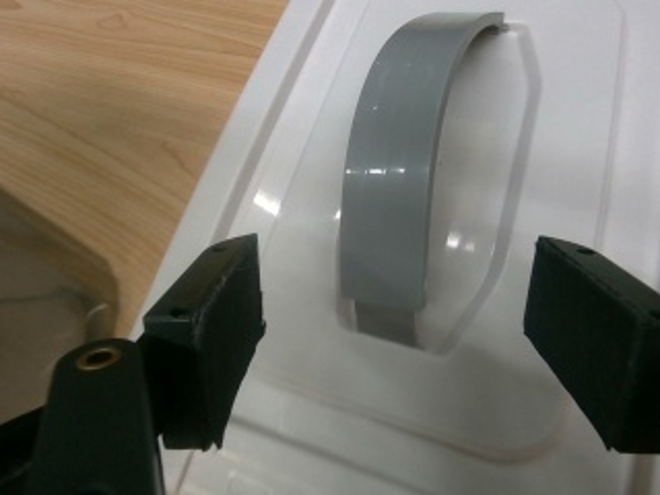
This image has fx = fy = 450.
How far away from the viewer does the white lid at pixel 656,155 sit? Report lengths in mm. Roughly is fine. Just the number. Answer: 138
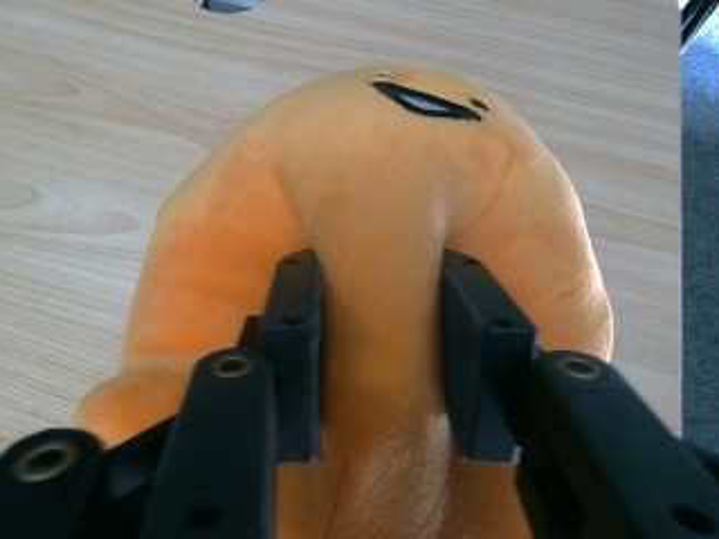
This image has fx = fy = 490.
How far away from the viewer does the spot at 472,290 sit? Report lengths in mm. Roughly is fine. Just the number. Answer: 91
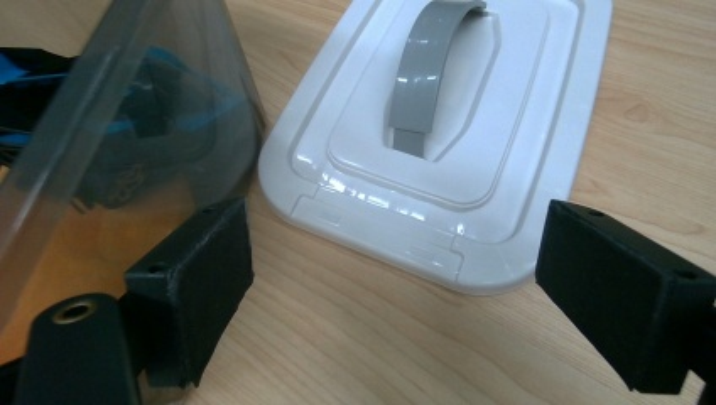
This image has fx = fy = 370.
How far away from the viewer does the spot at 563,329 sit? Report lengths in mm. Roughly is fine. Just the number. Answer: 171
